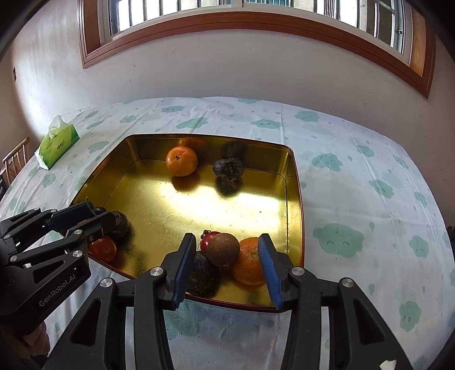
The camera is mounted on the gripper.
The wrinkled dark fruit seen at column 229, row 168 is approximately 3.7 cm in width.
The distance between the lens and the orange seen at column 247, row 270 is 12.5 cm.
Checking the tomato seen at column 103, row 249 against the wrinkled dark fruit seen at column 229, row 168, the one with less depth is the tomato.
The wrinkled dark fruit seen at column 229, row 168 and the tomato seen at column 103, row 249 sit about 16.5 cm from each other.
